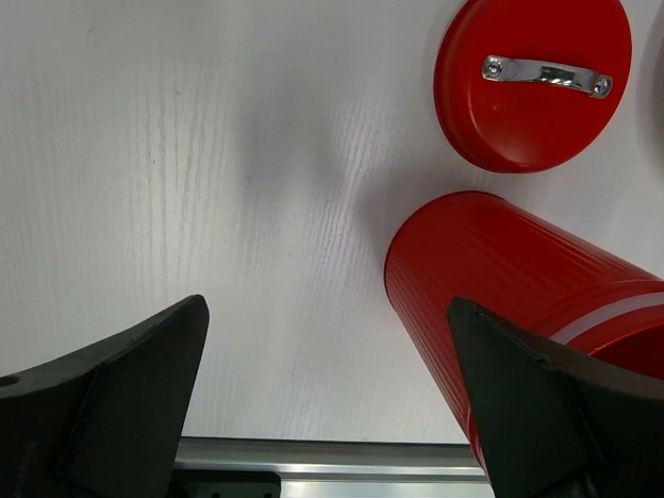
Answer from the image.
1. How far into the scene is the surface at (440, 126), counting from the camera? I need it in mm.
244 millimeters
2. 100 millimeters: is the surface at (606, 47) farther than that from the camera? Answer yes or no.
yes
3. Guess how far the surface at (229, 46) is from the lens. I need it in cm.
21.4 centimeters
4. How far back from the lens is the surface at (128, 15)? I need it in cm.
20.3 centimeters
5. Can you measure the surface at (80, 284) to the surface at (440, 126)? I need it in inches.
9.3 inches
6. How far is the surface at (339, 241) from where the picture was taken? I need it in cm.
26.3 centimeters
